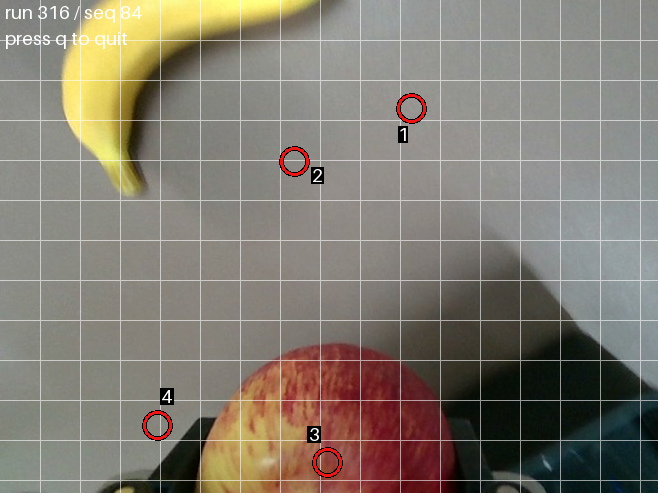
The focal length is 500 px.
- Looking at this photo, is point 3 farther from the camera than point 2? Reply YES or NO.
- NO
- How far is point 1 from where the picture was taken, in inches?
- ~12.2 inches
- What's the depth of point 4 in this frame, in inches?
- ~15.8 inches
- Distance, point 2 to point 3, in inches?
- ~9.7 inches
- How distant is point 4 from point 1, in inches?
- ~12.2 inches
